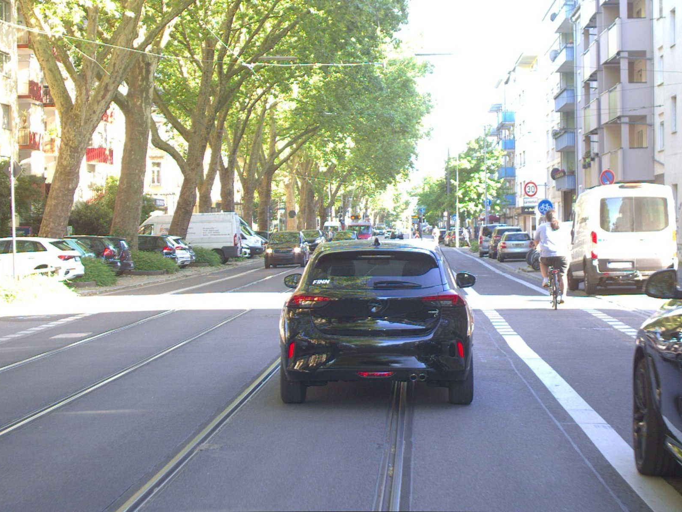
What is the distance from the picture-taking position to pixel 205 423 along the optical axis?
11705 mm

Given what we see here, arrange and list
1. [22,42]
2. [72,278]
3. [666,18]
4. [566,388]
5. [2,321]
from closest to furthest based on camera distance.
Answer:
[566,388]
[2,321]
[72,278]
[666,18]
[22,42]

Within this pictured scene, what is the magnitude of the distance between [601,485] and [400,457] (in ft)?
5.36

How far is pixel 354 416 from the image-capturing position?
12.0m

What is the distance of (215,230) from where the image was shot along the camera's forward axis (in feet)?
228

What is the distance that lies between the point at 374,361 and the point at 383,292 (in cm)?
61

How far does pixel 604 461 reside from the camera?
9955 mm

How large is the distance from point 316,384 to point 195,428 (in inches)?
46.3

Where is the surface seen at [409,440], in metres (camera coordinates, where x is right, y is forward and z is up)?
(0.51, 10.84, -1.36)

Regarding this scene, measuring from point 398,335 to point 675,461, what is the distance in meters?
3.48

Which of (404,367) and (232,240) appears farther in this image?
(232,240)

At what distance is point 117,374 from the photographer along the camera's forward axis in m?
15.7

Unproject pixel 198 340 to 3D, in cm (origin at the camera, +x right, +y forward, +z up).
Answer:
(-197, 2025, -117)

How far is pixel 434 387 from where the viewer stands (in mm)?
12218

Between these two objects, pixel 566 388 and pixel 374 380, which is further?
pixel 566 388

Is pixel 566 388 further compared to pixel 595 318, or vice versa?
pixel 595 318

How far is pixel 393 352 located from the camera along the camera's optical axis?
11.9m

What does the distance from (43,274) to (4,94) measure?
3850cm

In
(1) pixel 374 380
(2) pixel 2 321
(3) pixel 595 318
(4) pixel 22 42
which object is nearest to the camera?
(1) pixel 374 380

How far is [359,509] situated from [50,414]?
5.12 m

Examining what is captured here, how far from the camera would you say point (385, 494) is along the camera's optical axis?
8.59 metres

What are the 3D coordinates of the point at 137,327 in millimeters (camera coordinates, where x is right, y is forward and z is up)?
(-3206, 23044, -1128)

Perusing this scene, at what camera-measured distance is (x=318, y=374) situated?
39.3 ft
